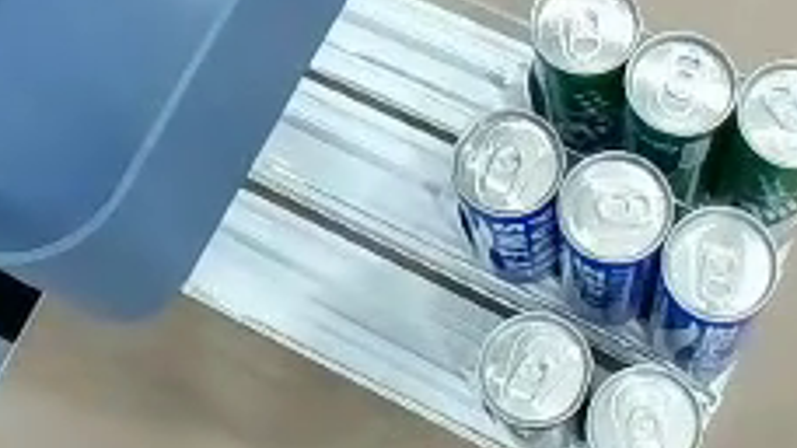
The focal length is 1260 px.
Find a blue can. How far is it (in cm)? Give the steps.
Location: (508, 162)
Opposite edges: (455, 193), (552, 199)
Apparent size = √((552 - 455)² + (199 - 193)²) = 97 px
Real size ≈ 4.4 cm
Distance from the camera = focal length × real size / apparent size = 1260 × 4.4 / 97 = 57.2 cm
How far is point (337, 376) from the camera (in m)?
0.700
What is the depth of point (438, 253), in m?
0.695
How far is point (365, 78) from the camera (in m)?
0.729
